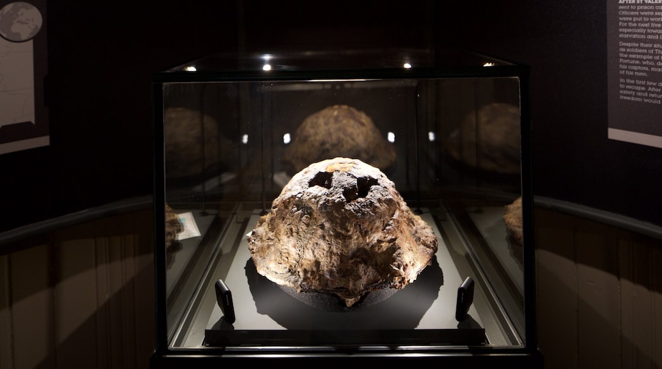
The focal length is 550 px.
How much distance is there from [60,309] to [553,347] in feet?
5.42

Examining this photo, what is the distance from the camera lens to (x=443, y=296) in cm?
126

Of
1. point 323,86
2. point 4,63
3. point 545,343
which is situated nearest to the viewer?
point 323,86

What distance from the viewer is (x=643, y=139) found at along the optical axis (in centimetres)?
155

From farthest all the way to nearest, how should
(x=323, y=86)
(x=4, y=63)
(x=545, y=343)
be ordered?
1. (x=545, y=343)
2. (x=4, y=63)
3. (x=323, y=86)

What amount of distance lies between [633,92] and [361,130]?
2.62ft

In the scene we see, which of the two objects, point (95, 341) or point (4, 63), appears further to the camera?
point (95, 341)

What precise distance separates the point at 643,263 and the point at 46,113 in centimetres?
188

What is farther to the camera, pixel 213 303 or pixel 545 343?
pixel 545 343

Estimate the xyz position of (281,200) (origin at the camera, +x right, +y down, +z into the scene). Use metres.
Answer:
(-0.11, 0.04, 1.26)

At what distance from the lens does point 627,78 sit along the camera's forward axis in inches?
62.4

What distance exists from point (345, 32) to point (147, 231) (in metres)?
1.04

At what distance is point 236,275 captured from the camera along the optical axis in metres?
1.37

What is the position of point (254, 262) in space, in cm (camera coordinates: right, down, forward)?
(-18, 18, 127)

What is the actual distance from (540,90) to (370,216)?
3.27ft

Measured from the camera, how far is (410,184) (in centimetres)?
156

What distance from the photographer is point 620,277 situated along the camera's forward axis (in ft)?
5.63

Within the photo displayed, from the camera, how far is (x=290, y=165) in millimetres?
1395

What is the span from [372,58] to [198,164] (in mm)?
500

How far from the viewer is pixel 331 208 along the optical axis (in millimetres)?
1131

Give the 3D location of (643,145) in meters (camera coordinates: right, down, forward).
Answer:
(0.88, -0.11, 1.55)

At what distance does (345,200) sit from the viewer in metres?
1.14

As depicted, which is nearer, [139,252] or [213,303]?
[213,303]
